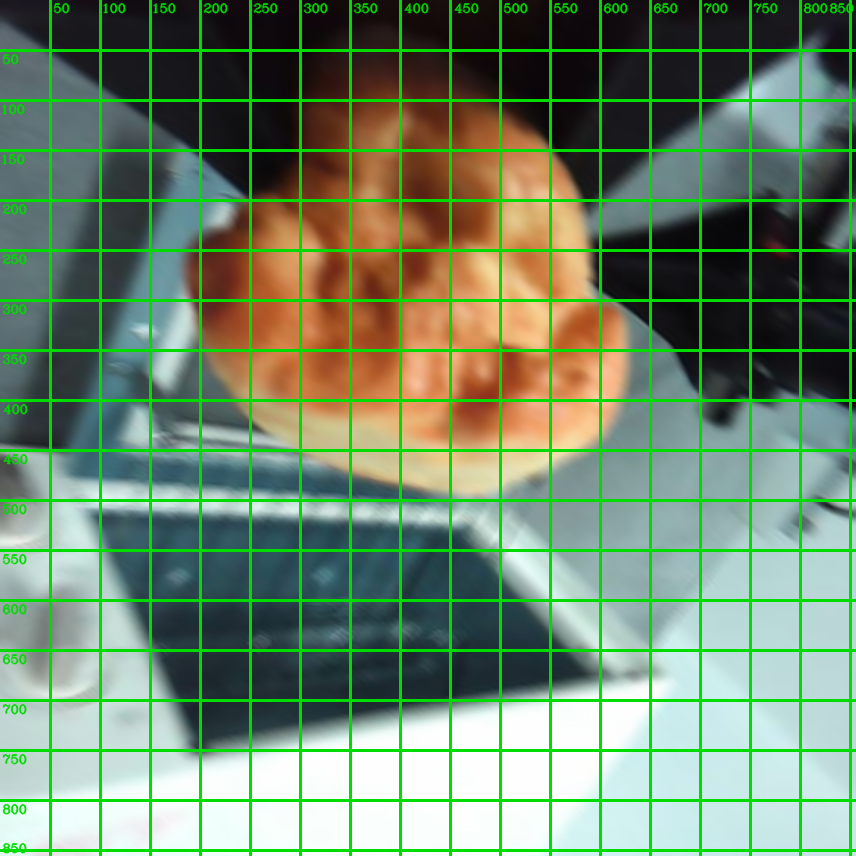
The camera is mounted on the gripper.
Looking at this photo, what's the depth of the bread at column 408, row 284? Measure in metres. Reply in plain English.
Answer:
It's 0.080 meters away.
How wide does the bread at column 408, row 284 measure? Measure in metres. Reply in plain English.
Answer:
That'd be about 0.043 meters.
